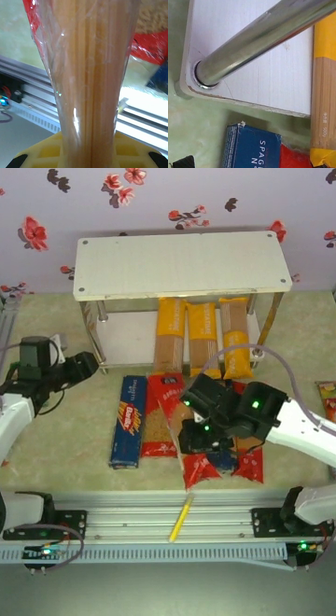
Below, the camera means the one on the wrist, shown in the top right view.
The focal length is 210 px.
Input: In the direction the gripper is pointing, how far off is the shelf post @ (x=281, y=24) in cm?
Output: 4.2 cm
Input: Across and up/down, how far is the shelf post @ (x=281, y=24) from where the TCP is pointing in cm?
Output: 1.4 cm to the right / 5.6 cm up
